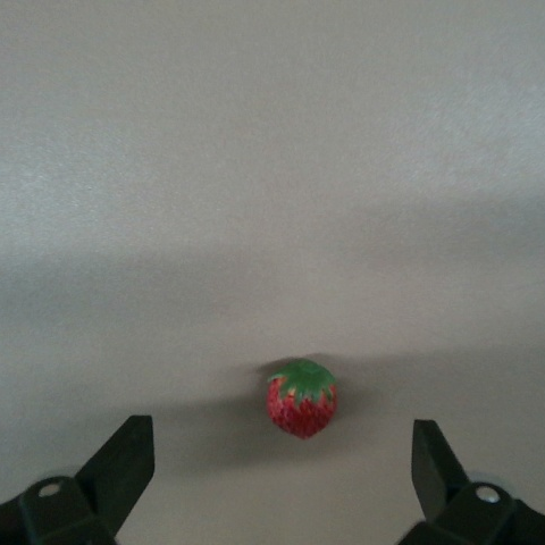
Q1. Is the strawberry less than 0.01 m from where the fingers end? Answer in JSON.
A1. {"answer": false}

